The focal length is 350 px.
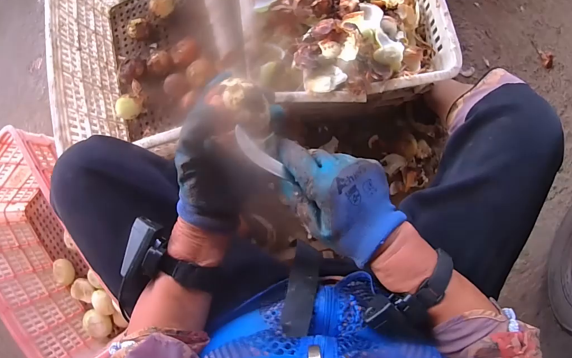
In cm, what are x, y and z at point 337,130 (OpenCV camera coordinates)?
(11.8, -10.8, 78.0)

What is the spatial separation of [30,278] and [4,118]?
52.0cm

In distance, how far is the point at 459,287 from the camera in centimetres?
30.7

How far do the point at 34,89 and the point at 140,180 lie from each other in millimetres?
752

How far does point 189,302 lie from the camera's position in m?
0.347

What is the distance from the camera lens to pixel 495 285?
0.366m

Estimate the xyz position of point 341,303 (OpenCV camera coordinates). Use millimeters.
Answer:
(60, 131, 345)

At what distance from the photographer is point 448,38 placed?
0.469m

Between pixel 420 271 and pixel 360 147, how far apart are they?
471 millimetres

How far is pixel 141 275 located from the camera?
344 millimetres

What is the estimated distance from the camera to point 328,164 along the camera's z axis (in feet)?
1.060

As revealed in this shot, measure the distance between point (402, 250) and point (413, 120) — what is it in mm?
484

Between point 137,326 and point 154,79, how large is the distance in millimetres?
579

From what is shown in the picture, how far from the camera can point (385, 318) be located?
0.979 ft

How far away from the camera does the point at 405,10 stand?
20.46 inches

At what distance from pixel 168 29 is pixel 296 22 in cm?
41.4

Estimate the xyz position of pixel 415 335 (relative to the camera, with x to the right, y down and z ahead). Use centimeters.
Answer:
(13.3, 15.9, 30.6)

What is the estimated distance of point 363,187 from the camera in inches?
12.35
